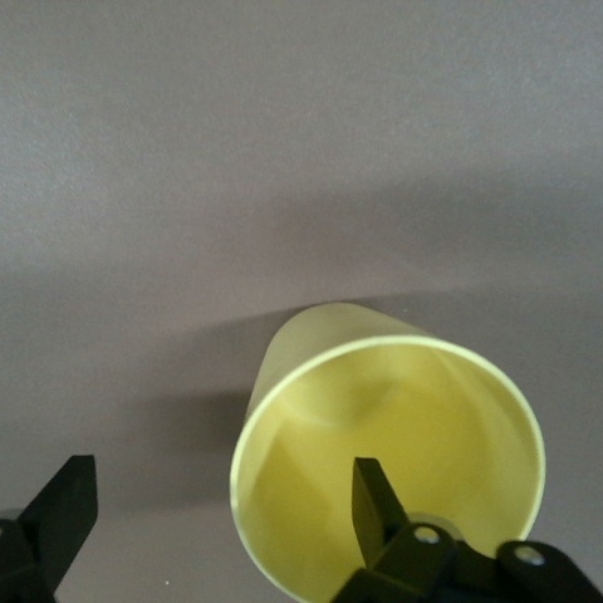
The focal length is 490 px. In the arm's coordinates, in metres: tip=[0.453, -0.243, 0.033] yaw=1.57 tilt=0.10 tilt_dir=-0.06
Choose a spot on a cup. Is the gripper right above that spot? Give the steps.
Cup: pixel (354, 383)
Going straight down, the gripper lands at: (229, 437)
Error right in the picture ≈ 0.051 m
Error up in the picture ≈ 0.024 m
Picture right, in the arm's axes = (cos(yaw), sin(yaw)) = (cos(1.57), sin(1.57)) = (0.001, 1.000)
Picture up, in the arm's axes = (-sin(yaw), cos(yaw)) = (-1.000, 0.001)
Move = error right · picture right + error up · picture up = 0.051 · (0.001, 1.000) + 0.024 · (-1.000, 0.001) = (-0.024, 0.051) m
Target = tip + move = (0.453, -0.243) + (-0.024, 0.051) = (0.429, -0.192) m
Distance to move = √((-0.024)² + 0.051²) = 0.056 m
Lined up (within 0.02 m)? 0.056 ≥ 0.02, so no
